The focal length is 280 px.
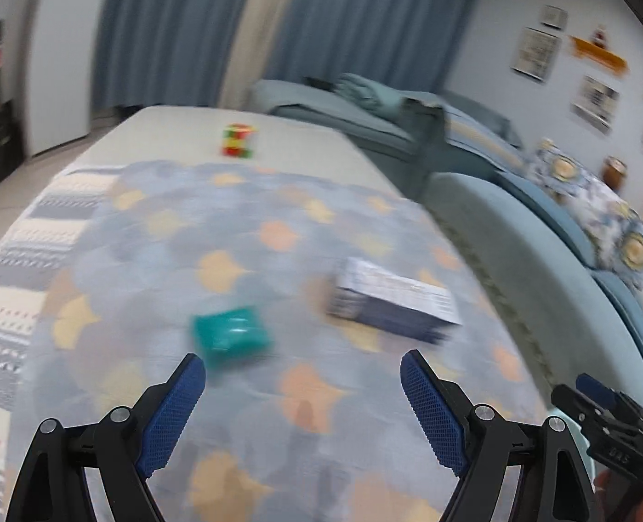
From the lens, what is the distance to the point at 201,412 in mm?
156

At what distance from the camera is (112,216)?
0.268 meters

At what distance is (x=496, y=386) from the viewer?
0.829ft

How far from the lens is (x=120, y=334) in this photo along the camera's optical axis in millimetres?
173

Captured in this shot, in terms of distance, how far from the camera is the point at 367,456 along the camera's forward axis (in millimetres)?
166

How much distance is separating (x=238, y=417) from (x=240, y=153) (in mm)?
473

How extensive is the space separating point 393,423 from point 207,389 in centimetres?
14.5

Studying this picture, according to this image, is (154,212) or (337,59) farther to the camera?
(337,59)

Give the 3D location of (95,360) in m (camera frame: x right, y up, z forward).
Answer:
(-0.165, -0.070, 0.149)

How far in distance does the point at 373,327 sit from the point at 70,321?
278mm

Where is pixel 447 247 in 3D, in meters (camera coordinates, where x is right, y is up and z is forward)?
(0.222, 0.026, 0.464)

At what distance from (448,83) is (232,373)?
8.996ft

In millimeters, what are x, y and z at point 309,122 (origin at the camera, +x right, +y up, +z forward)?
(-39, 535, 1000)

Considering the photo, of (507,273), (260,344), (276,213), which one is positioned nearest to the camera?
(260,344)

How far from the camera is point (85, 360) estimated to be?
0.474 feet

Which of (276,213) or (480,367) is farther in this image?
(276,213)

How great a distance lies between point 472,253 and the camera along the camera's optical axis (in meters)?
0.950

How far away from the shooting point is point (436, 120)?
1093 millimetres

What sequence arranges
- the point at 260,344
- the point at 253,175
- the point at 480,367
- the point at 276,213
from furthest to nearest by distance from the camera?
the point at 253,175, the point at 276,213, the point at 480,367, the point at 260,344

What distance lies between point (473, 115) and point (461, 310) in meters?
1.946

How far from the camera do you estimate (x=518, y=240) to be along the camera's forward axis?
0.770 metres

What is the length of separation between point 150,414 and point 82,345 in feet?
0.524

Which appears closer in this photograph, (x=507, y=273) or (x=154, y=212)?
(x=154, y=212)
